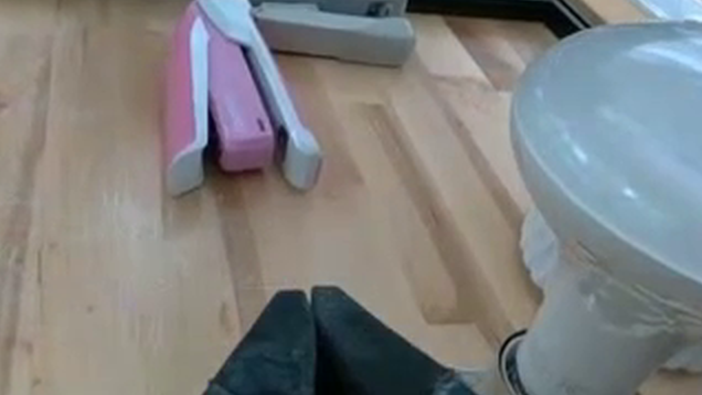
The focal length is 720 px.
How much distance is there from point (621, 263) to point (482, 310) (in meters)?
0.20

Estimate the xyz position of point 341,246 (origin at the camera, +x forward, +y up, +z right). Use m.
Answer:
(0.364, -0.025, -0.006)

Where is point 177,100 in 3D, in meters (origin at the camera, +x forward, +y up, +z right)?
(0.380, 0.053, -0.095)

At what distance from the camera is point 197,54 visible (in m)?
0.41

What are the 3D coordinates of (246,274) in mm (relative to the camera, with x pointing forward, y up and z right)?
(333, -36, -50)

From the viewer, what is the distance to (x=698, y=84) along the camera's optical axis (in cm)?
17.6

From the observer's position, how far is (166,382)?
276mm

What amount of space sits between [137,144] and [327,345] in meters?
0.33

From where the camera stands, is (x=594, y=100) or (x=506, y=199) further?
(x=506, y=199)

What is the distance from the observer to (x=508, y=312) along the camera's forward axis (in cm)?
35.8

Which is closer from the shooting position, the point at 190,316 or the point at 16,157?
the point at 190,316

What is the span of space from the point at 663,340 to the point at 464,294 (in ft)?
0.57

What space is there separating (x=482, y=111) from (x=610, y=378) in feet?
1.04

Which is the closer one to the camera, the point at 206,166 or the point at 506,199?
the point at 206,166

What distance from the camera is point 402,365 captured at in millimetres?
79

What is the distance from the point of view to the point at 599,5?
0.71 meters

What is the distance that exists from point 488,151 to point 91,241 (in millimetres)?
255

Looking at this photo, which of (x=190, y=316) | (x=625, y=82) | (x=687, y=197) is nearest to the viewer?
(x=687, y=197)

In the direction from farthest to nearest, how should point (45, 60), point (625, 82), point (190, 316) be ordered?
1. point (45, 60)
2. point (190, 316)
3. point (625, 82)

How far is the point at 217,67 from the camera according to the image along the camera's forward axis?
0.41 metres

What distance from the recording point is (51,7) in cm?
47.7

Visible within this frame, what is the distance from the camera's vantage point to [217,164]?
0.39m

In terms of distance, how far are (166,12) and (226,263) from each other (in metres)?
0.25
